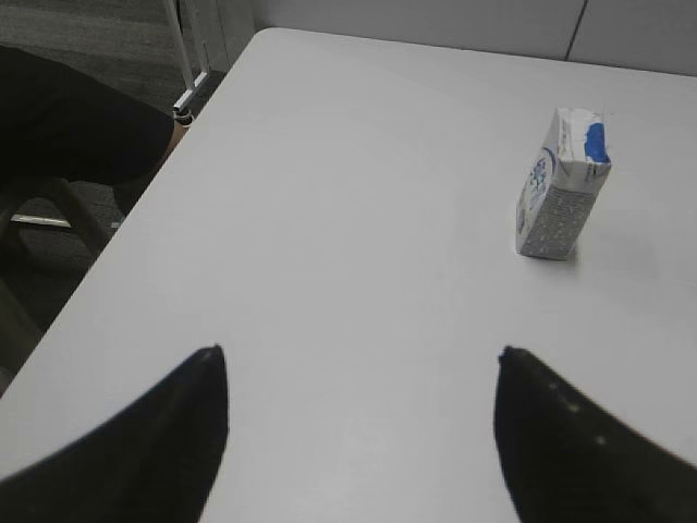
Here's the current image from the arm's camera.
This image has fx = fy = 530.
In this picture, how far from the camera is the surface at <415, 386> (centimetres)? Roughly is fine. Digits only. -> 37
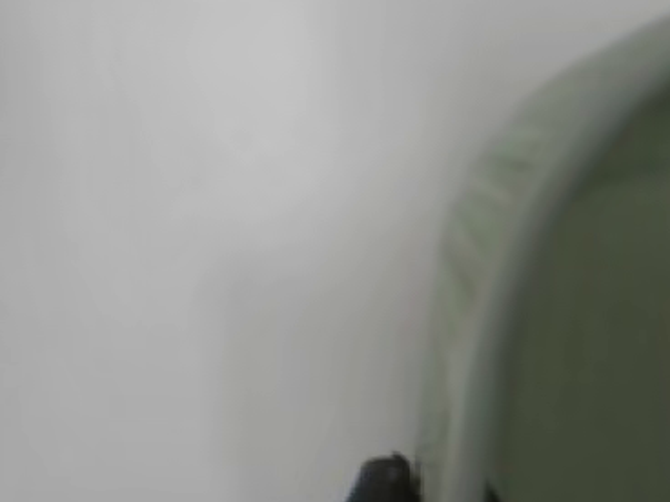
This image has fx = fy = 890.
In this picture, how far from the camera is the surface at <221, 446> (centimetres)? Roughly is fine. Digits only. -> 23
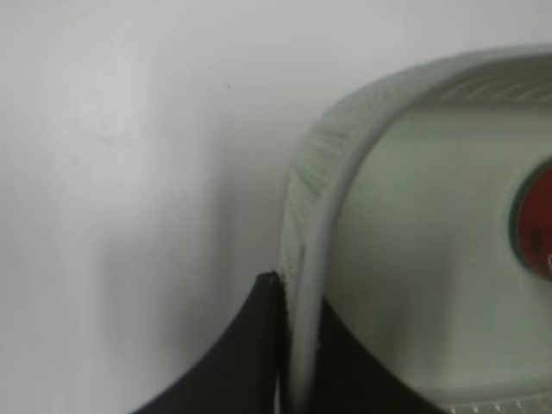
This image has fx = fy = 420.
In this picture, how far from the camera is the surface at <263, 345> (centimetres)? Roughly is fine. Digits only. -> 8
